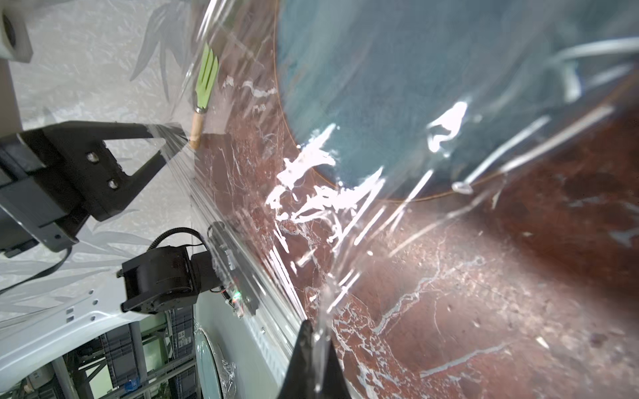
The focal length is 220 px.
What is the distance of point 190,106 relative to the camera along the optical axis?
21.83 inches

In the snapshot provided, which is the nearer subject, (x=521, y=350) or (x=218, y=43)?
(x=521, y=350)

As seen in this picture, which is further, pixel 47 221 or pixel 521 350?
pixel 47 221

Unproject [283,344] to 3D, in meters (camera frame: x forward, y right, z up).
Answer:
(0.309, -0.039, -0.185)

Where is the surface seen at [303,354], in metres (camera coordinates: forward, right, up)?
(0.073, -0.003, -0.046)

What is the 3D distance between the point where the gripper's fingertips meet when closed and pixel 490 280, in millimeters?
101

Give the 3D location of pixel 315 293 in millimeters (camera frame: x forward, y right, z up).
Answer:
(244, 3, -93)

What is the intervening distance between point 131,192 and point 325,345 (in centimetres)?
19.0

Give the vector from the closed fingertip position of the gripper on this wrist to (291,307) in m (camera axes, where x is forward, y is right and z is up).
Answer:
(0.190, -0.027, -0.075)

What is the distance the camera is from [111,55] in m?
0.448

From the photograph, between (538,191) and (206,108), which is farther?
(206,108)

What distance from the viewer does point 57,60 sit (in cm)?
40.9

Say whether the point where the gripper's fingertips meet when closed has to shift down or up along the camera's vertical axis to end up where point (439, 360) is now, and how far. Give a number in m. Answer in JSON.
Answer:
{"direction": "down", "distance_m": 0.048}

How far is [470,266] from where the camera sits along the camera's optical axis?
12.9 cm

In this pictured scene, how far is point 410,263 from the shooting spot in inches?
6.15

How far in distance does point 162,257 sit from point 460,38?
408 mm

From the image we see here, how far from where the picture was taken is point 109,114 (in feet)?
1.567

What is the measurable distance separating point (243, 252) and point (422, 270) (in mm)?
306

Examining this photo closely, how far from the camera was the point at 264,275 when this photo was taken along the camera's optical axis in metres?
0.334

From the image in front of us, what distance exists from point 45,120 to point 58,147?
452 millimetres

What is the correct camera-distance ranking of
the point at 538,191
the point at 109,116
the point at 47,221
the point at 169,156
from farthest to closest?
the point at 109,116 > the point at 169,156 > the point at 47,221 > the point at 538,191

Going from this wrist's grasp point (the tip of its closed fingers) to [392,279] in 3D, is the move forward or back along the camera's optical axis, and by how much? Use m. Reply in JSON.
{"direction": "forward", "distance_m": 0.073}

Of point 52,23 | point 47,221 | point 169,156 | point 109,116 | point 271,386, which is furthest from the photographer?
point 109,116

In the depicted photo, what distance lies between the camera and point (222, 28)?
35.3 cm

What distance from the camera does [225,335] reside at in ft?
1.721

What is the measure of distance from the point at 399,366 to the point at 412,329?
3.5cm

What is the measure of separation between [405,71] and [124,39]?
581mm
